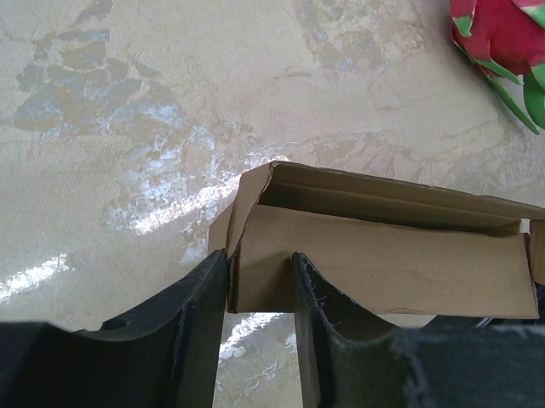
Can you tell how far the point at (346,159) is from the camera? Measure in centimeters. I'd estimate 27.4 centimeters.
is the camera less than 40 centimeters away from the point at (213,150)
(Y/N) Y
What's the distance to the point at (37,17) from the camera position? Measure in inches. It's roughly 8.7 inches from the lens.
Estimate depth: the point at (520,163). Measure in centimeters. The depth is 33.8 centimeters.
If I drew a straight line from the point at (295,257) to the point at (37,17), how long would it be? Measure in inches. Close to 9.5 inches.
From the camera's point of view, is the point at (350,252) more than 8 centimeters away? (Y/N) Y
